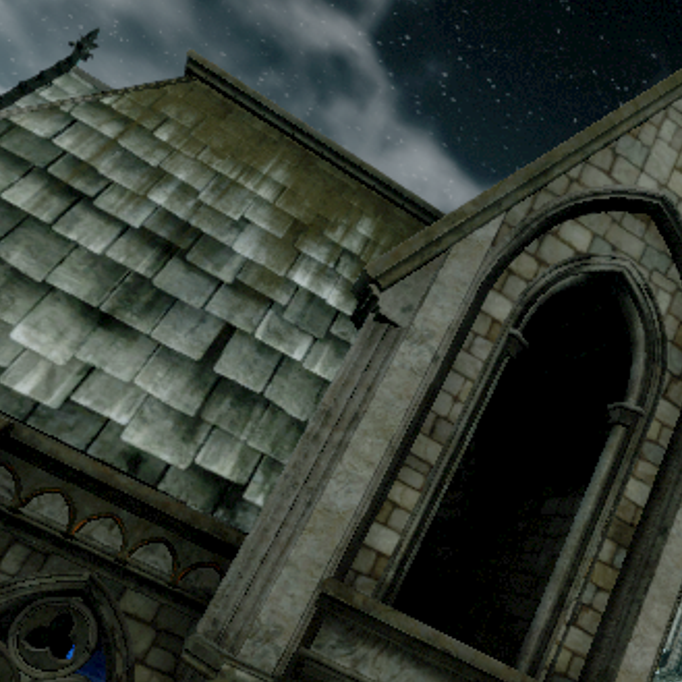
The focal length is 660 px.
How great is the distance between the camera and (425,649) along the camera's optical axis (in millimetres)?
6166

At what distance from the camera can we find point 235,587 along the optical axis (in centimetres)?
622

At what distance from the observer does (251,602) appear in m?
6.08

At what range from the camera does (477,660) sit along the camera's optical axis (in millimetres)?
6154

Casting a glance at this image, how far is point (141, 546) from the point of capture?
22.3 ft

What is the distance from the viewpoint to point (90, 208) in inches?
352

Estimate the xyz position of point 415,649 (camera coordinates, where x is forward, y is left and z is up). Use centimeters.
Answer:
(615, -73, -304)

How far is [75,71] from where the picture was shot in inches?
552

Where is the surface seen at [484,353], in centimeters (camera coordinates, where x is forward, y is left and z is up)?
(722, -160, -15)

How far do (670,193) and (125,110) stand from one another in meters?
7.43

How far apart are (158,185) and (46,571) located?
516cm

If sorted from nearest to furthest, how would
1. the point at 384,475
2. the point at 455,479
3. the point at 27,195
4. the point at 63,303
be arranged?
the point at 384,475, the point at 63,303, the point at 27,195, the point at 455,479

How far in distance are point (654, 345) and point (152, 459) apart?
19.4ft

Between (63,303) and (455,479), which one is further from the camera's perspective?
(455,479)

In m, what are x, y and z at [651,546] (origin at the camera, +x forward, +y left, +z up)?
(6.84, -3.49, -2.30)

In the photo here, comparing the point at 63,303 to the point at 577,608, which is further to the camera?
the point at 63,303

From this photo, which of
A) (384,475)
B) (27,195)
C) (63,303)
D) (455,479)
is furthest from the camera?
(455,479)

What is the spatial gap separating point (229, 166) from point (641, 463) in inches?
279

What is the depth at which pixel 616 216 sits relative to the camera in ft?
26.2

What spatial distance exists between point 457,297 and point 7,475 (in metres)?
4.82

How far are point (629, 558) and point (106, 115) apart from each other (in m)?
8.93

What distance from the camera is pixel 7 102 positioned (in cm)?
1279

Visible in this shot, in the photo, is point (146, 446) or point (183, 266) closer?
point (146, 446)
